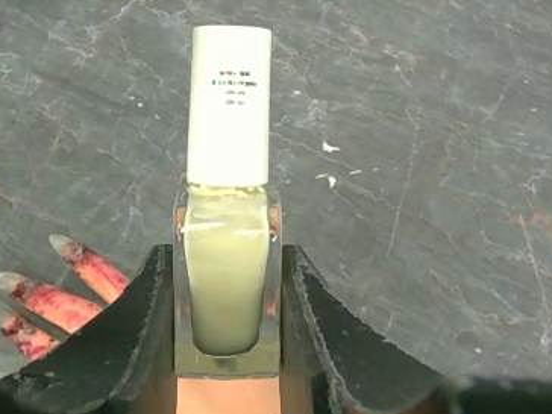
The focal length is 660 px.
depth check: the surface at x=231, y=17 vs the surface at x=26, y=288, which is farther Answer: Probably the surface at x=231, y=17.
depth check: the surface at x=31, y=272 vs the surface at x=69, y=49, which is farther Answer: Probably the surface at x=69, y=49.
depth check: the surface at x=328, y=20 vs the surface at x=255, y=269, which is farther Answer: Probably the surface at x=328, y=20.
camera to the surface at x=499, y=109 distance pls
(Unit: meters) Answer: Roughly 0.449 meters.
